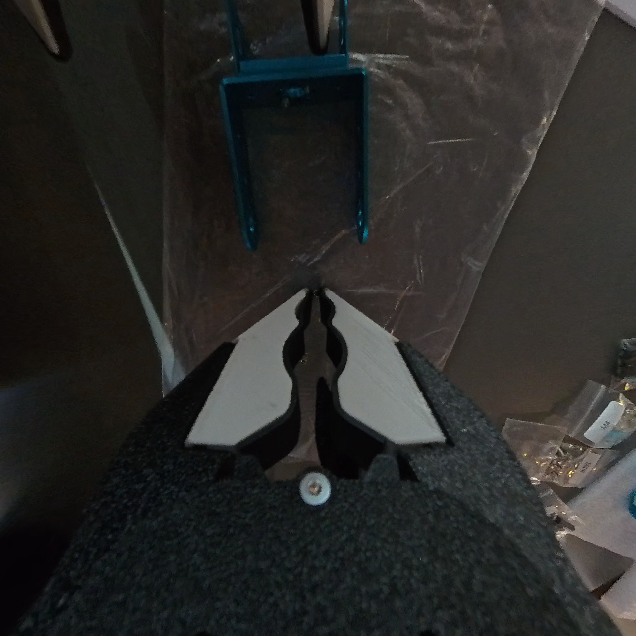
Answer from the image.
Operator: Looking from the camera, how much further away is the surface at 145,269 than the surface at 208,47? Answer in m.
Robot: 0.033
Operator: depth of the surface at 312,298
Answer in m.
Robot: 0.136
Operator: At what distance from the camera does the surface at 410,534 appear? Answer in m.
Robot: 0.045
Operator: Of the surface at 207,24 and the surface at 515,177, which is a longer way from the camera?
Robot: surface at 515,177
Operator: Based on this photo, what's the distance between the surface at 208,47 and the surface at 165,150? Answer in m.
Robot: 0.047
